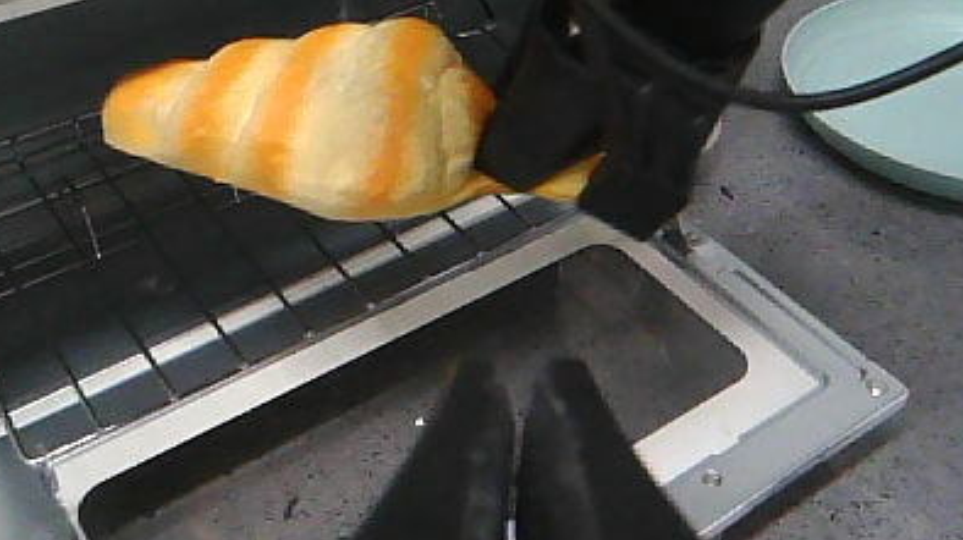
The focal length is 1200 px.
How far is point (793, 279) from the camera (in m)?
0.52
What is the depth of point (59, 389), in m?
0.40
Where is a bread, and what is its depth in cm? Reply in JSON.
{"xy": [350, 118], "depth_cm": 33.9}
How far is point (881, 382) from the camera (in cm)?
41.9
